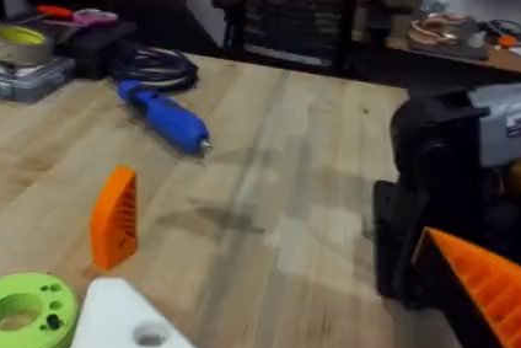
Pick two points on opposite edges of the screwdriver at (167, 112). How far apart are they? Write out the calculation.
Physical size ~ 4.5 cm
Opposite edges: (153, 129), (175, 103)
Size in the image = sqrt((175 - 153)**2 + (129 - 103)**2) = 34 px
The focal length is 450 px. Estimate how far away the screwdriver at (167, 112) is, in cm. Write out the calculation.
Distance from the camera = focal length * physical size / size in the image = 450 * 4.5 / 34 = 59.6 cm
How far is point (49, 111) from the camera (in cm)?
65.7
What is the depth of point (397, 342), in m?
0.37
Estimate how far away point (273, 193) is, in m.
0.53
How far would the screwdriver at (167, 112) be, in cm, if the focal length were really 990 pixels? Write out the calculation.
Distance from the camera = focal length * physical size / size in the image = 990 * 4.5 / 34 = 131.0 cm
